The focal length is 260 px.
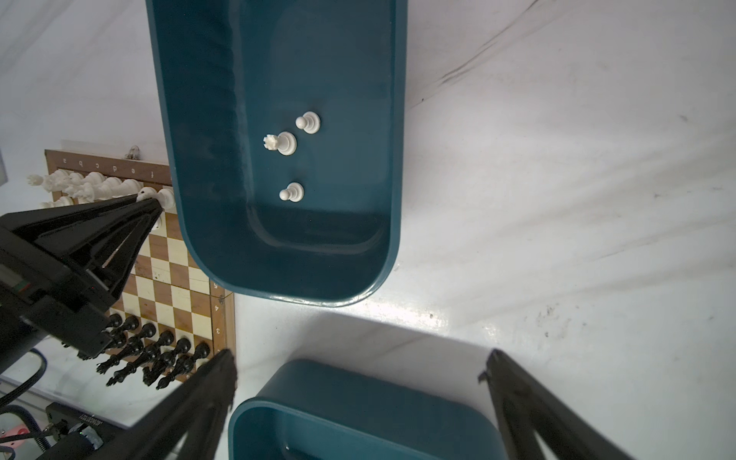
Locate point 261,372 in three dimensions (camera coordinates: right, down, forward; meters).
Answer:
(-0.110, 0.163, 0.290)

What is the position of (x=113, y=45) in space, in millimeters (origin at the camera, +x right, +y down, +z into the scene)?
(-246, -161, 257)

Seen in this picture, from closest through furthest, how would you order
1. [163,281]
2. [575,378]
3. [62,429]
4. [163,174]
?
[575,378] < [163,174] < [163,281] < [62,429]

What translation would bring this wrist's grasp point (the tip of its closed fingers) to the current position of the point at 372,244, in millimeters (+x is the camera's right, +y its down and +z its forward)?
(13, -29, 124)

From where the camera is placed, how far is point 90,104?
0.28m

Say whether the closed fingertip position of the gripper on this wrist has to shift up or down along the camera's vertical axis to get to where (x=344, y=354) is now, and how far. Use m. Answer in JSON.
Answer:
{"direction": "down", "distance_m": 0.076}

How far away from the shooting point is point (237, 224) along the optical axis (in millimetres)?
233

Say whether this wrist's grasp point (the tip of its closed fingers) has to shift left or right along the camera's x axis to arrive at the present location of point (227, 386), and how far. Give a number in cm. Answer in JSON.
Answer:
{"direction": "left", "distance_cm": 4.5}

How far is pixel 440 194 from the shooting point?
0.662 feet

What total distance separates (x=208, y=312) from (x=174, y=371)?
0.256 ft

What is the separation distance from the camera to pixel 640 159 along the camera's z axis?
0.17 metres

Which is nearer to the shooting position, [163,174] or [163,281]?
[163,174]

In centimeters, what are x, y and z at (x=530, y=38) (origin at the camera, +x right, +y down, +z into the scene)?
(11.3, -10.9, 16.8)

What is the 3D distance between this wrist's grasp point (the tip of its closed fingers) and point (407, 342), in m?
0.16

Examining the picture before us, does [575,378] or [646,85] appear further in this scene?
[575,378]

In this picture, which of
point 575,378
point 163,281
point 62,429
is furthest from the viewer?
point 62,429

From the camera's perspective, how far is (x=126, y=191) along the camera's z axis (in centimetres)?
25.5

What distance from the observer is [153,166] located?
0.25 m

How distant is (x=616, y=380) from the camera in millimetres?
193

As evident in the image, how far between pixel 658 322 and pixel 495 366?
7.31 inches

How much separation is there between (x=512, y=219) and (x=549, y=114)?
2.76 inches

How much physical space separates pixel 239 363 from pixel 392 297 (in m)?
0.20

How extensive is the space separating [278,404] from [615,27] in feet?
1.09

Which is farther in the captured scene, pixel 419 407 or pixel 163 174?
pixel 163 174

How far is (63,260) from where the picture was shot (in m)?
0.16

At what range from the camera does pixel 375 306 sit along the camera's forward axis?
236mm

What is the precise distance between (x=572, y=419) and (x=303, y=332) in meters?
0.24
